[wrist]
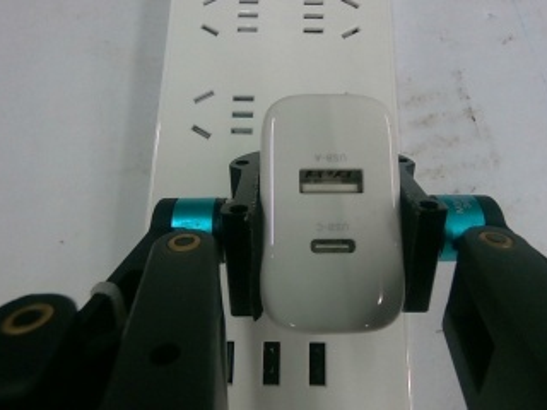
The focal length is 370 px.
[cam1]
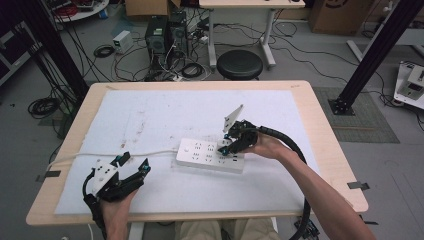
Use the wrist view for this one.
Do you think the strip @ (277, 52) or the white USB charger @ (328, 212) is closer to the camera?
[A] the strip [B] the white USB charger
[B] the white USB charger
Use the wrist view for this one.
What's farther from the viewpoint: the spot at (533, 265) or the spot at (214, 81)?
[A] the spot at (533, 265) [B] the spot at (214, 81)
[B] the spot at (214, 81)
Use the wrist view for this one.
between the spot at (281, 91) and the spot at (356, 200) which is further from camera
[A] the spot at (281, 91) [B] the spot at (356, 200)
[A] the spot at (281, 91)
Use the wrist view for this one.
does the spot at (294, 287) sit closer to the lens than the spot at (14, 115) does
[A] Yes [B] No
[A] Yes
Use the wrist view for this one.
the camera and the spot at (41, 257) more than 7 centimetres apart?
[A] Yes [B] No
[A] Yes
